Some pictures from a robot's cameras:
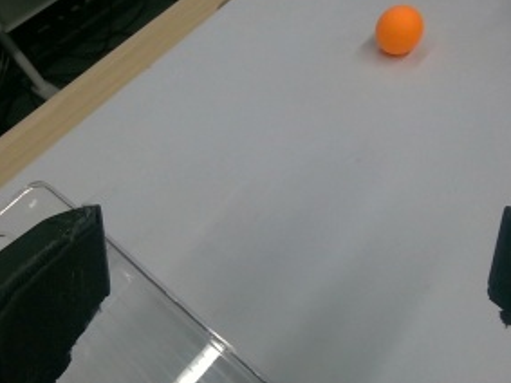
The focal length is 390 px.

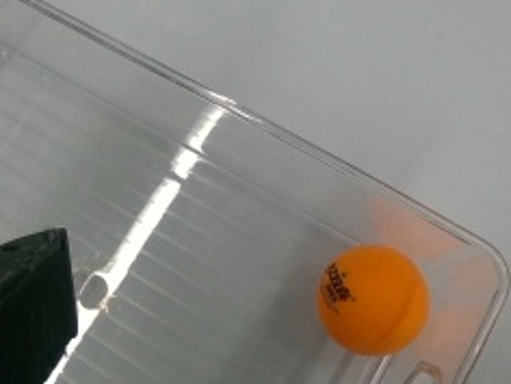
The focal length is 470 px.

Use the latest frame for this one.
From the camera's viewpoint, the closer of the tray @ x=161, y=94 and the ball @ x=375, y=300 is the ball.
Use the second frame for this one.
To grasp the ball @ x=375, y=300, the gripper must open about 3.9 centimetres.
